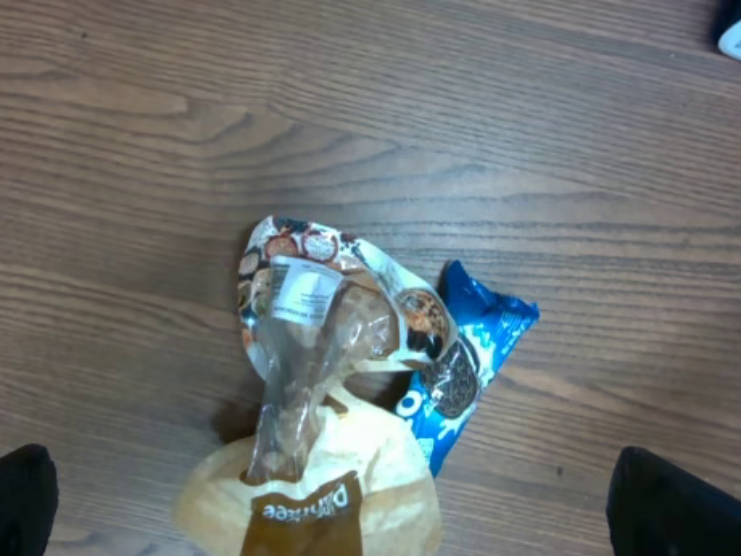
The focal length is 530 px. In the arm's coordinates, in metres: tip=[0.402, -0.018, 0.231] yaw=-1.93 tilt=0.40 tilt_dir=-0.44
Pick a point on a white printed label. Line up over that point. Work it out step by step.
White printed label: pixel (306, 281)
Where the gripper would land: (311, 334)
Error right in the picture ≈ -0.003 m
Error up in the picture ≈ 0.029 m
Picture right, in the arm's axes = (cos(yaw), sin(yaw)) = (cos(-1.93), sin(-1.93)) = (-0.352, -0.936)
Picture up, in the arm's axes = (-sin(yaw), cos(yaw)) = (0.936, -0.352)
Move = error right × picture right + error up × picture up = -0.003 × (-0.352, -0.936) + 0.029 × (0.936, -0.352) = (0.028, -0.007) m
Target = tip + move = (0.402, -0.018) + (0.028, -0.007) = (0.430, -0.025) m
Length of the move = √(0.028² + (-0.007)²) = 0.029 m
Lined up already (within 0.02 m)? 0.029 ≥ 0.02, so no
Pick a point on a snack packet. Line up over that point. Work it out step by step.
Snack packet: pixel (306, 505)
Where the gripper would land: (311, 334)
Error right in the picture ≈ -0.002 m
Error up in the picture ≈ -0.095 m
Picture right, in the arm's axes = (cos(yaw), sin(yaw)) = (cos(-1.93), sin(-1.93)) = (-0.352, -0.936)
Picture up, in the arm's axes = (-sin(yaw), cos(yaw)) = (0.936, -0.352)
Move = error right × picture right + error up × picture up = -0.002 × (-0.352, -0.936) + (-0.095) × (0.936, -0.352) = (-0.088, 0.035) m
Target = tip + move = (0.402, -0.018) + (-0.088, 0.035) = (0.314, 0.017) m
Length of the move = √((-0.088)² + 0.035²) = 0.095 m
Lined up already (within 0.02 m)? 0.095 ≥ 0.02, so no
